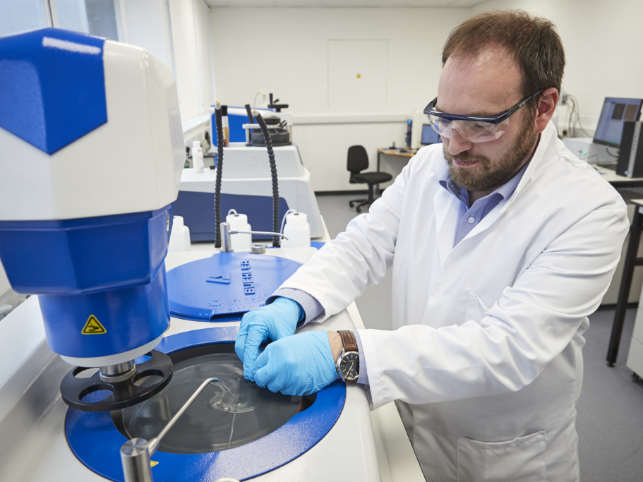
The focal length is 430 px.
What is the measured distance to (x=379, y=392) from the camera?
0.70 m

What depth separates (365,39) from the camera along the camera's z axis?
6.46m

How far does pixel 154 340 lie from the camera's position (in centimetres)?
56

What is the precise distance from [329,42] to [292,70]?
26.8 inches

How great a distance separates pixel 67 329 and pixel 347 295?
2.05ft

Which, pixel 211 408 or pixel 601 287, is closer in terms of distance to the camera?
pixel 211 408

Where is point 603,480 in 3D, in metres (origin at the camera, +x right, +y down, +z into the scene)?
(1.10, 0.94, 1.70)

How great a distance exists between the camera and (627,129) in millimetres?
3159

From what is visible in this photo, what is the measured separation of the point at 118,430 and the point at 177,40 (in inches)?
165

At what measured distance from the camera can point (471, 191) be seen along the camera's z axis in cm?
108

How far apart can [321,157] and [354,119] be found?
2.45 ft

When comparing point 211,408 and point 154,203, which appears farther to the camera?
point 211,408

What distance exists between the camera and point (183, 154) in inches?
23.3

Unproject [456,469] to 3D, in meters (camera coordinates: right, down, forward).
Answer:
(0.32, 0.54, 1.02)

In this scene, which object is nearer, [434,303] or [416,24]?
[434,303]

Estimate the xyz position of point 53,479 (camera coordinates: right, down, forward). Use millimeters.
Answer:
(-307, 274, 494)

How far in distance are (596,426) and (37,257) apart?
2.35m

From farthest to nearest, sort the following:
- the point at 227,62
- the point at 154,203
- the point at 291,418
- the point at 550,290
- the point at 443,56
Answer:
the point at 227,62
the point at 443,56
the point at 550,290
the point at 291,418
the point at 154,203

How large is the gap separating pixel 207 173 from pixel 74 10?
1768 millimetres

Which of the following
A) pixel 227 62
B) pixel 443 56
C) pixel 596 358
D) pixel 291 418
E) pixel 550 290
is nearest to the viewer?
pixel 291 418

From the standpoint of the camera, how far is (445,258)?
3.37 ft

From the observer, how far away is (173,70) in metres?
3.91

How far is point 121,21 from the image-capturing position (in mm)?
3350
